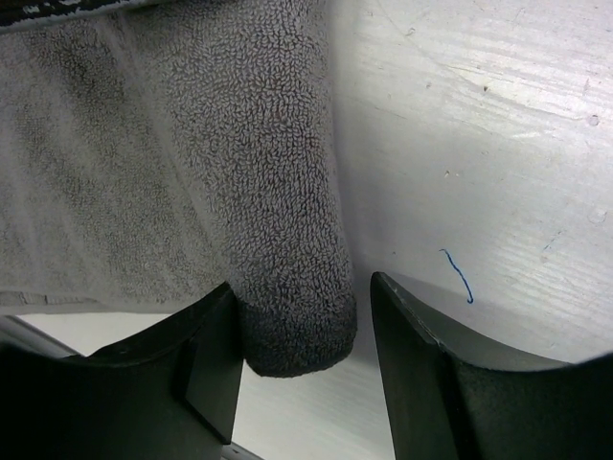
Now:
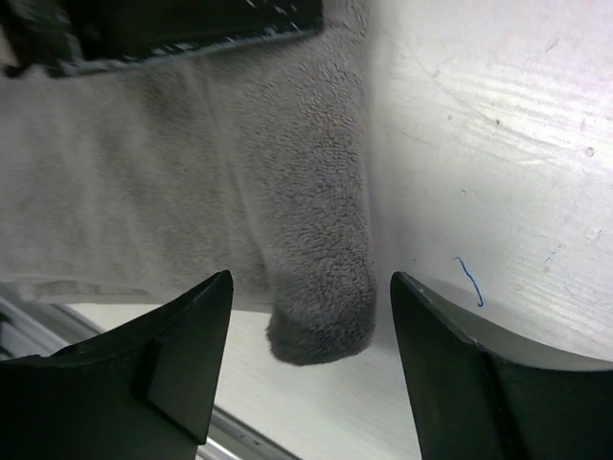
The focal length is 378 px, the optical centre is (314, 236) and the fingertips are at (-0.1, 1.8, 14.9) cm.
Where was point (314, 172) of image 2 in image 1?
[263, 166]
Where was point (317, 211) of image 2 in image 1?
[268, 213]
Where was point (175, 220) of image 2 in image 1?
[118, 221]
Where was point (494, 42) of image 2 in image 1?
out of view
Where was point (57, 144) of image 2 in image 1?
out of view
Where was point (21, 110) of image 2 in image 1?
out of view
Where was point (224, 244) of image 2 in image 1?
[177, 246]
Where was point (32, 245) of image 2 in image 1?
out of view
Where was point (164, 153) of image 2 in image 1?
[97, 143]
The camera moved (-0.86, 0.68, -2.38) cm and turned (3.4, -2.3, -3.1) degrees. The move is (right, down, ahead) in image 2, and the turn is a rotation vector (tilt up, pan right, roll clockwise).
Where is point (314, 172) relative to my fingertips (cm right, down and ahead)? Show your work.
Same point in image 1: (263, 166)
Lens distortion: small
Corrected for the turn = (263, 166) rotated by (-3.4, 2.3, 3.1) degrees = (282, 187)
Shift in x = 282 − 314 = -32 px
Pixels from centre = 282 − 314 = -32 px
Depth = (focal length × move right − pixels from centre × move ahead) / shift = (378 × (-0.86) − (-32) × (-2.38)) / (-32) = (-325.08 − 76.16) / (-32) = -401.24 / (-32) = 12.5 cm
Right of the camera = (x − centre x) × depth / focal length = (314 − 314) × 12.5 / 378 = 0.0 cm
Down from the camera = (y − centre y) × depth / focal length = (172 − 236) × 12.5 / 378 = -2.1 cm
From the fingertips = (right, down, depth) − fingertips = (0.0, -2.1, 12.5) − (-0.1, 1.8, 14.9) = (0.1, -3.9, -2.4) cm
Would the fingertips close on that exact spot? no
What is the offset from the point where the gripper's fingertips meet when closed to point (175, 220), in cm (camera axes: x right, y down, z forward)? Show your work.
Same point in image 1: (118, 221)
Lens distortion: small
Corrected for the turn = (118, 221) rotated by (-3.4, 2.3, 3.1) degrees = (138, 234)
Shift in x = 138 − 175 = -37 px
Pixels from centre = 138 − 314 = -176 px
Depth = (focal length × move right − pixels from centre × move ahead) / shift = (378 × (-0.86) − (-176) × (-2.38)) / (-37) = (-325.08 − 418.88) / (-37) = -743.96 / (-37) = 20.1 cm
Right of the camera = (x − centre x) × depth / focal length = (175 − 314) × 20.1 / 378 = -7.4 cm
Down from the camera = (y − centre y) × depth / focal length = (220 − 236) × 20.1 / 378 = -0.9 cm
From the fingertips = (right, down, depth) − fingertips = (-7.4, -0.9, 20.1) − (-0.1, 1.8, 14.9) = (-7.3, -2.7, 5.2) cm
Would the fingertips close on that exact spot? no
